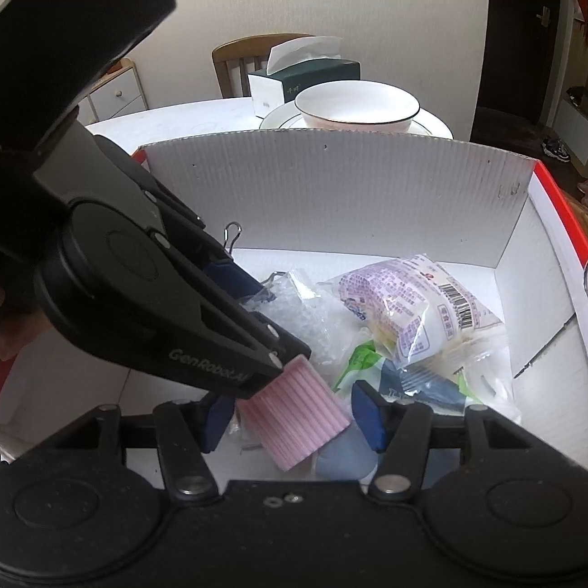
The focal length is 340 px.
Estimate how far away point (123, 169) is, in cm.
13.0
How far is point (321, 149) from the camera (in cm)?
19.8
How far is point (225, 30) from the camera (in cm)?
86.4
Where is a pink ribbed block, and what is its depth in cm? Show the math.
Pixel: (295, 415)
Opposite edges: (259, 439), (328, 387)
Span in the image = sqrt((328 - 259)**2 + (439 - 387)**2) = 86 px
Physical span ~ 4.0 cm
Distance = focal length * physical span / span in the image = 340 * 4.0 / 86 = 15.8 cm
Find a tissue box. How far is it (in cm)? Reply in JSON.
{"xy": [277, 88], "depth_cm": 37.6}
